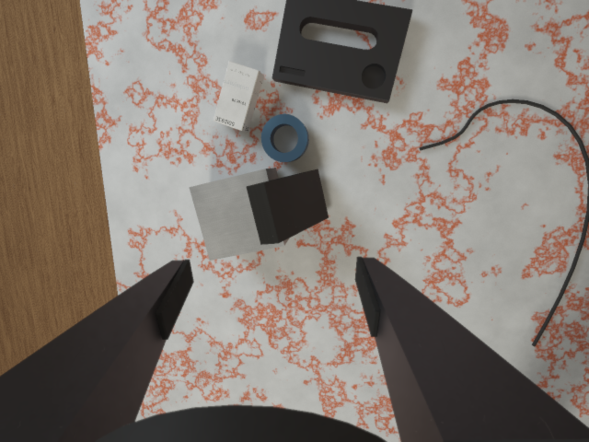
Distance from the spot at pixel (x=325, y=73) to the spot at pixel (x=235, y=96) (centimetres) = 10.2
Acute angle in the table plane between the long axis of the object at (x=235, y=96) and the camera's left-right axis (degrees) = 71
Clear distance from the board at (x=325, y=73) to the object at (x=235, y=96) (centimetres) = 1.3
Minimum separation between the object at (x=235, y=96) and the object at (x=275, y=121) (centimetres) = 2.1
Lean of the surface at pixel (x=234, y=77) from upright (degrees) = 90
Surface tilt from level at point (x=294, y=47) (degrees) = 0
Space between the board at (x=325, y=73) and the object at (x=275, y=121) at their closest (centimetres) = 3.4
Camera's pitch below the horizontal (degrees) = 77
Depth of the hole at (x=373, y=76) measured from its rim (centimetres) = 1.0
